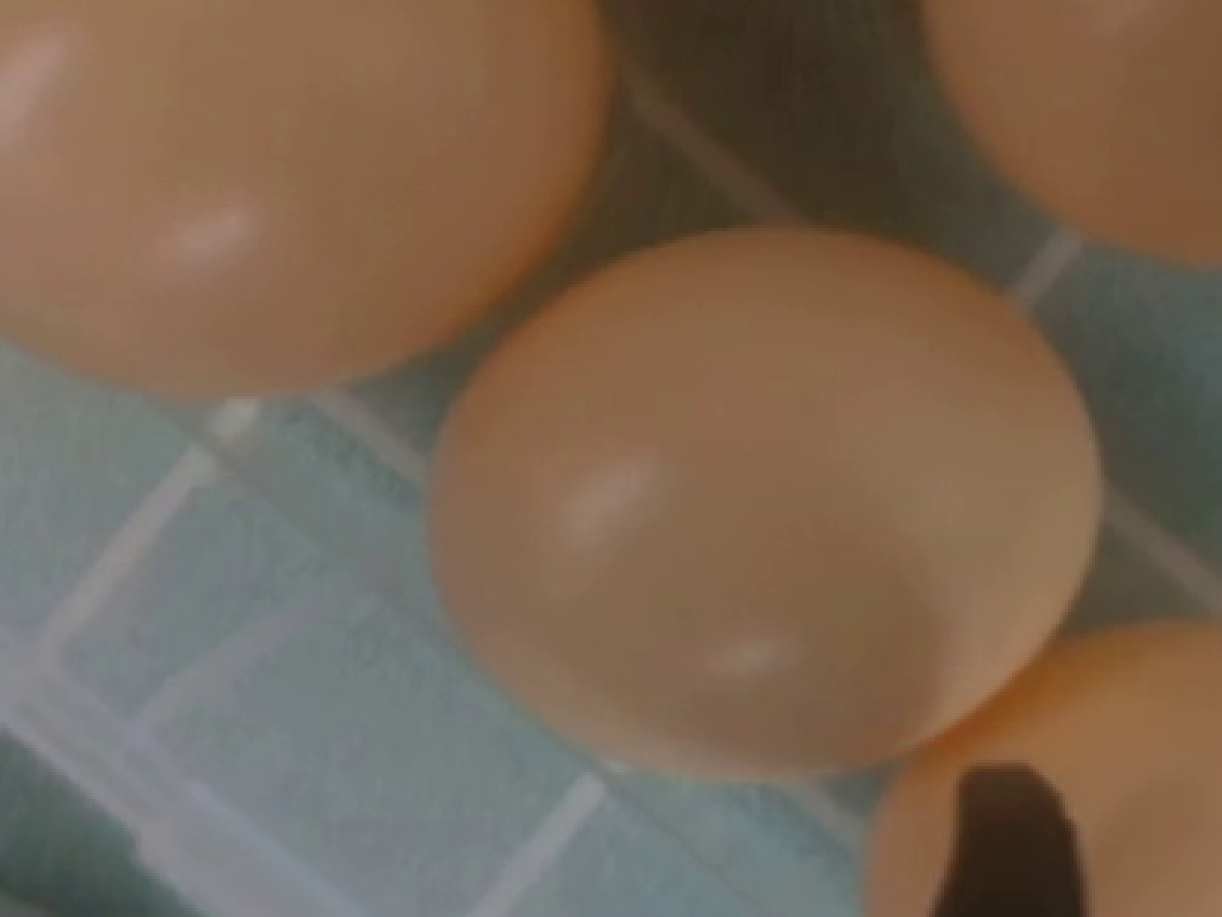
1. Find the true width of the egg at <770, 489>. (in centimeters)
Approx. 4.8 centimeters
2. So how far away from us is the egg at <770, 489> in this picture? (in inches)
Approx. 4.7 inches
